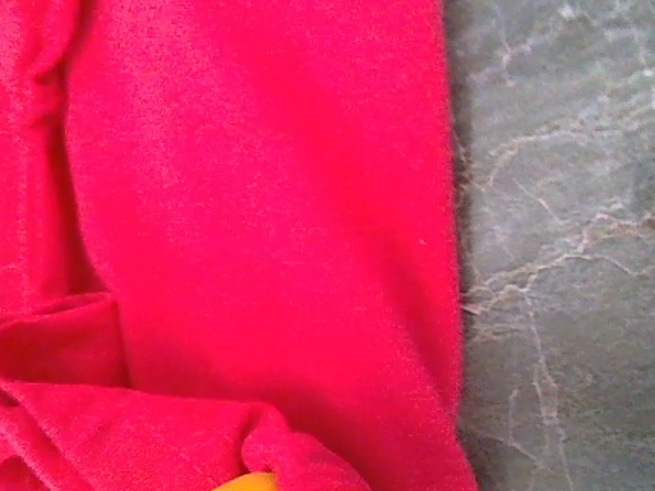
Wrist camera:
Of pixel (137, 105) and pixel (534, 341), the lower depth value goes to pixel (534, 341).
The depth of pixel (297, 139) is 11.7 centimeters.
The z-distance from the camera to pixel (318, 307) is 11.7 centimeters.
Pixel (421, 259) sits 11.0 centimeters from the camera.
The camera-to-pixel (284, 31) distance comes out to 11.7 centimeters.
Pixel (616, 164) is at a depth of 9.6 centimeters.
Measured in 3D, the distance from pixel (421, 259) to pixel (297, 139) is 3.3 centimeters.
